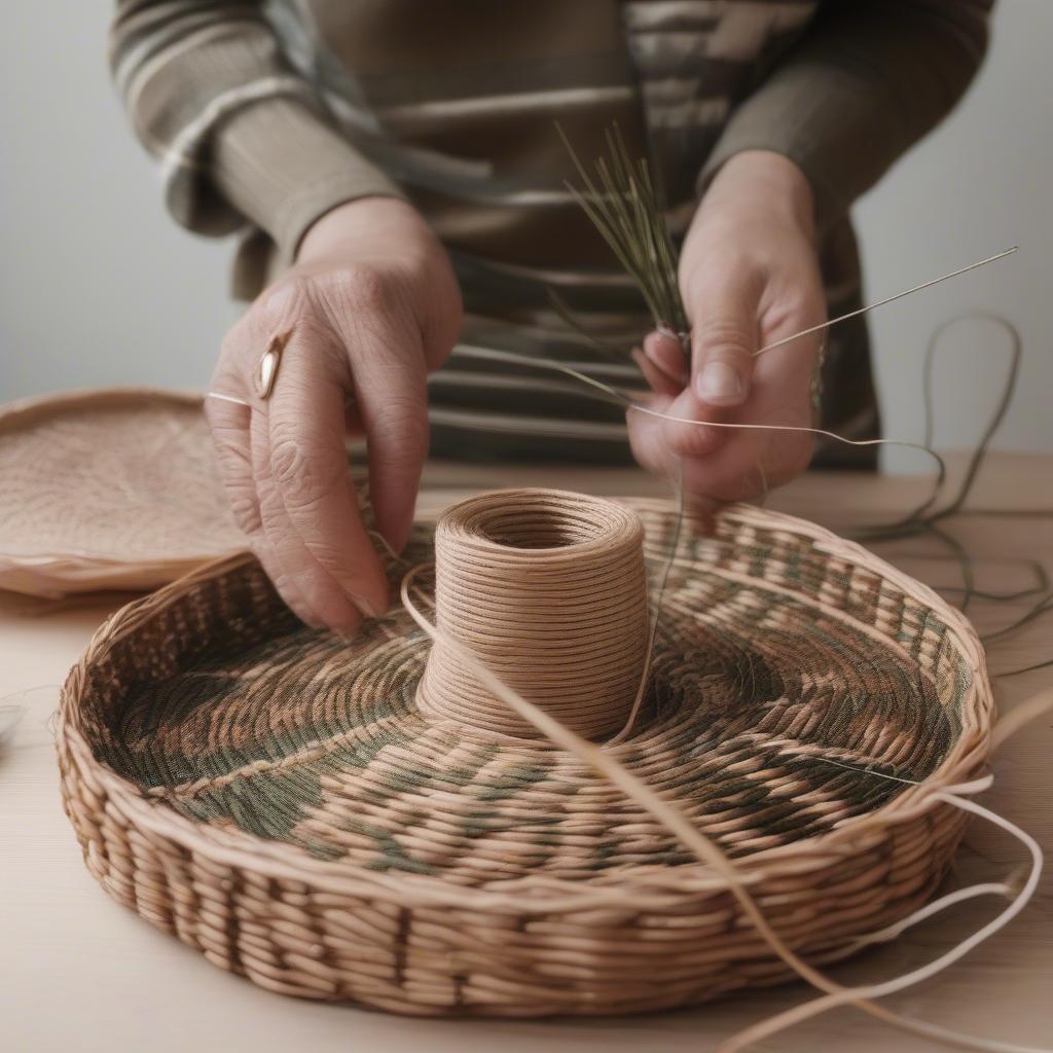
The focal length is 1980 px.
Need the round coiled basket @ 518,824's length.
370 mm.
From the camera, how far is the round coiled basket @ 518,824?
779 mm.
